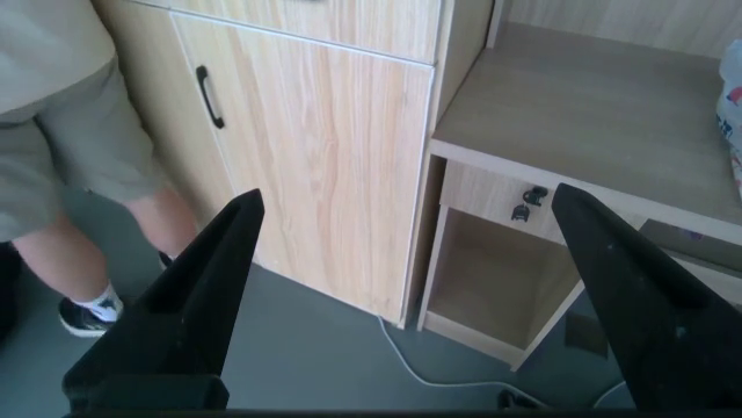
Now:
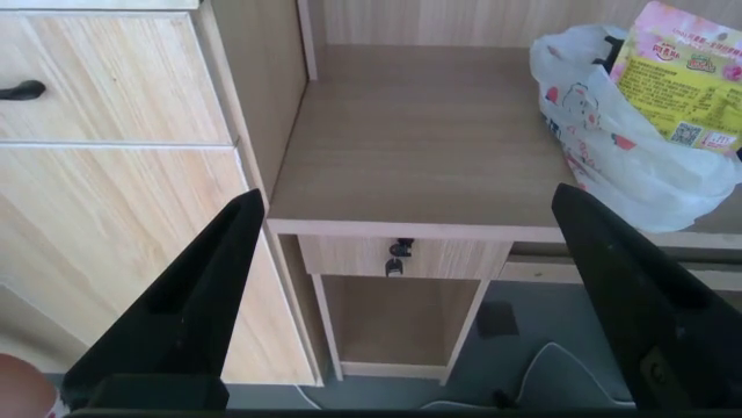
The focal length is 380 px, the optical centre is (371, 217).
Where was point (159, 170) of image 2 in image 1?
[368, 75]
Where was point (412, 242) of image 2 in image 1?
[546, 192]
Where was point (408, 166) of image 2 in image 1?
[561, 131]
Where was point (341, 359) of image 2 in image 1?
[428, 308]
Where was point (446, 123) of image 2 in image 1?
[607, 106]
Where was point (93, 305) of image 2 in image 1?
[265, 185]
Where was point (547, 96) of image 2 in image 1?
[729, 96]
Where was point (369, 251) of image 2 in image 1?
[502, 194]
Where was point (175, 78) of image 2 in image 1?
[415, 0]
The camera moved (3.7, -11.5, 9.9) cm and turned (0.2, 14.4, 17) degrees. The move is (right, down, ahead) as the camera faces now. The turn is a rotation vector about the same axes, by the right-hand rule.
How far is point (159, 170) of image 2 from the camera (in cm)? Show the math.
Same point in image 1: (368, 75)
Lens distortion: small
With the camera's turn undone = (368, 75) rotated by (-0.2, -14.4, -17) degrees = (228, 92)
Shift in y = 92 − 170 = -78 px
Pixels from centre = 92 − 217 = -125 px
Depth = (focal length × move down − pixels from centre × move ahead) ÷ shift = (380 × (-11.5) − (-125) × 9.9) ÷ (-78) = (-4370 − (-1237.5)) ÷ (-78) = -3132.5 ÷ (-78) = 40.2 cm
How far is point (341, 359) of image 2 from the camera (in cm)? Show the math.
Same point in image 1: (428, 308)
Lens distortion: small
With the camera's turn undone = (428, 308) rotated by (-0.2, -14.4, -17) degrees = (357, 302)
Shift in y = 302 − 359 = -57 px
Pixels from centre = 302 − 217 = 85 px
Depth = (focal length × move down − pixels from centre × move ahead) ÷ shift = (380 × (-11.5) − 85 × 9.9) ÷ (-57) = (-4370 − 841.5) ÷ (-57) = -5211.5 ÷ (-57) = 91.4 cm
